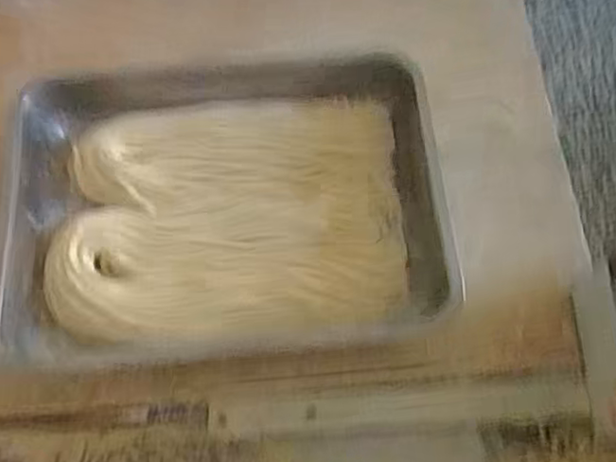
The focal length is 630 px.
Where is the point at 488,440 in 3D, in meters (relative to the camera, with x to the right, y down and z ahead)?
(0.168, 0.195, 0.577)

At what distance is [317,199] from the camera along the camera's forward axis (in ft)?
1.971

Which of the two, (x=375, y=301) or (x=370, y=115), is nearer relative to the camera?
(x=375, y=301)

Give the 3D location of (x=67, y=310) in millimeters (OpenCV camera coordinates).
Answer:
(-209, 70, 562)

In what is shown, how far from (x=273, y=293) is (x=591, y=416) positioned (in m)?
0.308

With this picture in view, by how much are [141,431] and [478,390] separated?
12.16 inches

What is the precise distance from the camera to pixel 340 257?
1.901ft

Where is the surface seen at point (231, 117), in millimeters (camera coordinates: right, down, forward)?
(-77, -114, 641)

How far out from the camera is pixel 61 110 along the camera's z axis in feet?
2.117

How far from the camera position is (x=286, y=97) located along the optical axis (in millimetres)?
642

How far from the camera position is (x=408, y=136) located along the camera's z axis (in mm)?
609

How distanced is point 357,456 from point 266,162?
0.960 ft

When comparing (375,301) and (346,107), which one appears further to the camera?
(346,107)

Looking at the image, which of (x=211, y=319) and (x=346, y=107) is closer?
(x=211, y=319)

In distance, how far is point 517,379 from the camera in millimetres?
568

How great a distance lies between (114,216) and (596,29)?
144.2cm

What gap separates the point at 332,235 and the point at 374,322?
0.093 metres

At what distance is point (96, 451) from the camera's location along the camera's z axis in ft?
1.893

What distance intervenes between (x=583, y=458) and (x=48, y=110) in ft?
1.992

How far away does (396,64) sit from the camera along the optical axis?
0.615m

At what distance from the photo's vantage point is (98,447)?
22.73 inches
